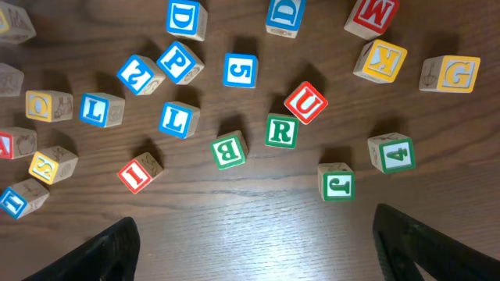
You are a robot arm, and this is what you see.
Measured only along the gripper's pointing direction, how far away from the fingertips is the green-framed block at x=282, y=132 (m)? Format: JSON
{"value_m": 0.15}
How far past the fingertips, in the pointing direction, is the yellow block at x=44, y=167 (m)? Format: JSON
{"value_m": 0.17}
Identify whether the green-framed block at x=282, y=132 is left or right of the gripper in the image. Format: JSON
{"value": "right"}
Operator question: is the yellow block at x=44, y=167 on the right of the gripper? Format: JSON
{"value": false}
